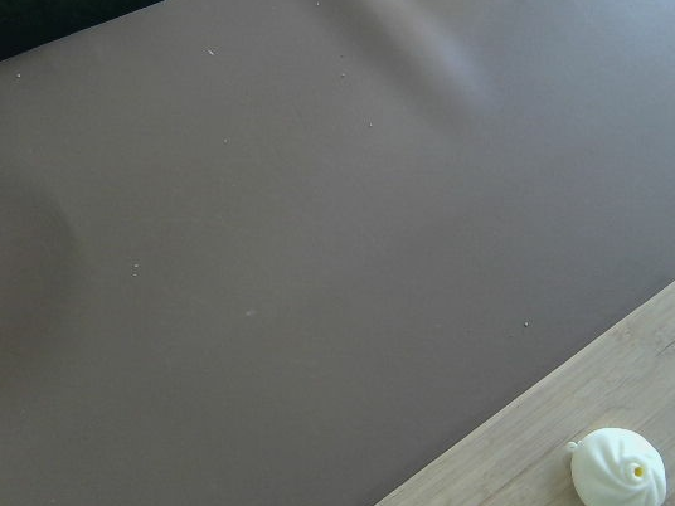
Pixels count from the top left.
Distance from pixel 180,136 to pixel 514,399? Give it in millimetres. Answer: Approximately 337 millimetres
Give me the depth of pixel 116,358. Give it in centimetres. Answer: Approximately 41.7 centimetres
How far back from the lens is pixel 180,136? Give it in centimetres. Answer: Approximately 49.3 centimetres
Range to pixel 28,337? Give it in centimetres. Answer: Approximately 42.0 centimetres
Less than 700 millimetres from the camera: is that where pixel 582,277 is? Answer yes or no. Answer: Yes
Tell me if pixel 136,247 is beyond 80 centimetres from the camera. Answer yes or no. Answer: No
